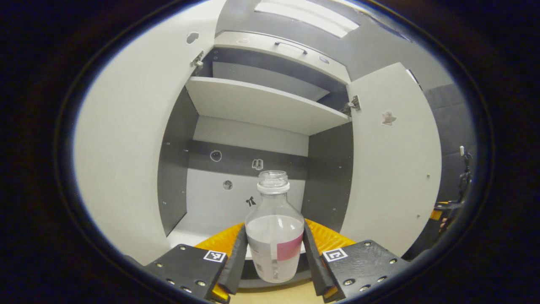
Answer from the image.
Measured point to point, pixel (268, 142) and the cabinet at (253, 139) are 0.07 m apart.
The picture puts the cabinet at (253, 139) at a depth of 0.54 m.
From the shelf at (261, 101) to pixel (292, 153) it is 0.31 m.
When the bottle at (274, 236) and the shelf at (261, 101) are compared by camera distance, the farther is the shelf.
